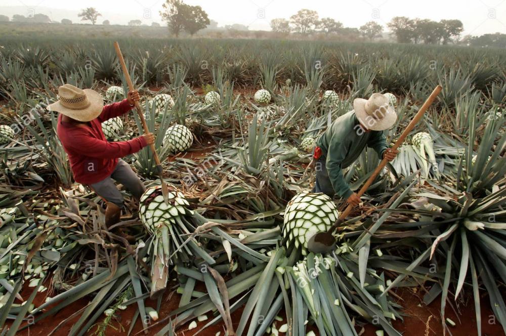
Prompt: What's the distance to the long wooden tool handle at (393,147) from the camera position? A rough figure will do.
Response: Somewhere near 208 cm.

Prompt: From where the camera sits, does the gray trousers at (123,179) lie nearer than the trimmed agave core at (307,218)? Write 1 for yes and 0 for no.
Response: 0

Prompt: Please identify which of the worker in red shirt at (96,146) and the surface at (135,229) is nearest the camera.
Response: The worker in red shirt at (96,146) is in front.

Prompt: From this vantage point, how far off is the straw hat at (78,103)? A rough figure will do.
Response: I'd estimate 235 cm.

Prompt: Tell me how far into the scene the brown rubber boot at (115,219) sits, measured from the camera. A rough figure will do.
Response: Depth: 265 cm.

